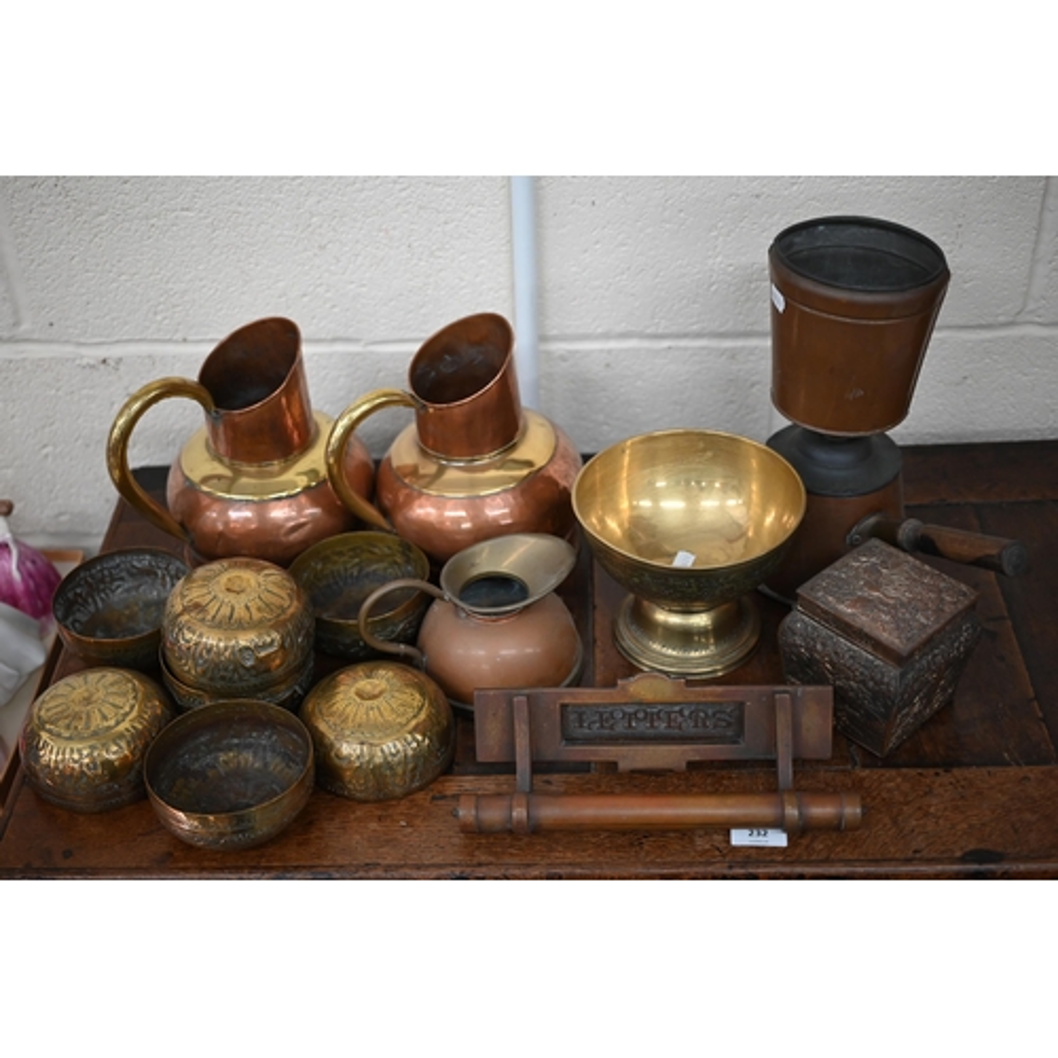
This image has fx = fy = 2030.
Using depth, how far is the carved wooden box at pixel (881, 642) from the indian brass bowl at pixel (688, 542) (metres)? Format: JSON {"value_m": 0.24}
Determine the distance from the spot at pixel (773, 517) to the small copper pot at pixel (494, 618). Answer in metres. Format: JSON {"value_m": 0.26}
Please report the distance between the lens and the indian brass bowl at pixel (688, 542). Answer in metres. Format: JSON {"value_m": 1.75}
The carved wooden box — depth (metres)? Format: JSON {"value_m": 1.57}
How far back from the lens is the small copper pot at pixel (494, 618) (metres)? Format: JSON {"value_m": 1.64}
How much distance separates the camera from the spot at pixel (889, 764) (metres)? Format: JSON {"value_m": 1.62}
